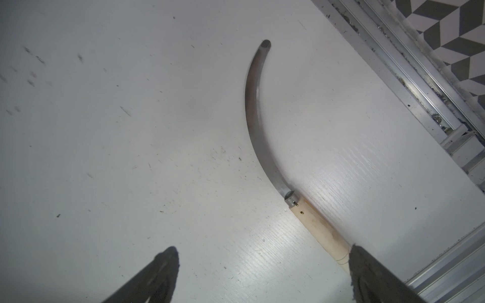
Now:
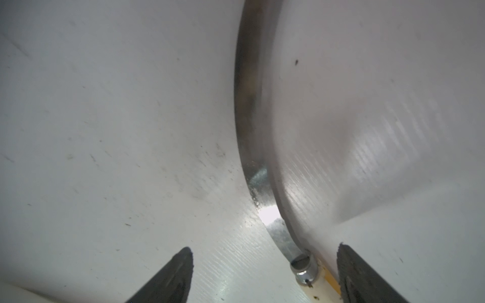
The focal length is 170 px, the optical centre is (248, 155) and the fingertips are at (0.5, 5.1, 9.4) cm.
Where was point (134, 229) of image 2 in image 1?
[165, 215]
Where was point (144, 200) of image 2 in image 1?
[175, 189]
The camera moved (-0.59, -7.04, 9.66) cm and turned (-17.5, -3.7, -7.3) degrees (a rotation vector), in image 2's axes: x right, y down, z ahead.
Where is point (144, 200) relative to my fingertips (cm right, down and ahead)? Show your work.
Same point in image 1: (175, 189)
Lens distortion: small
With the camera's turn undone = (175, 189) rotated by (17.5, 3.7, 7.3) degrees = (188, 128)
Shift in y = 128 - 200 = -72 px
Pixels from centre = 128 - 155 = -27 px
Depth = (focal length * move down - pixels from centre * move ahead) / shift = (170 * (-7.04) - (-27) * 9.66) / (-72) = (-1196.8 - (-260.82)) / (-72) = -935.98 / (-72) = 13.0 cm
Right of the camera: about -8.0 cm
Down from the camera: about 3.2 cm
Offset = (right, down, depth) - fingertips = (-8.0, 3.2, 13.0) - (0.5, 5.1, 9.4) = (-8.5, -1.9, 3.6) cm
Is that point where the fingertips would close? no
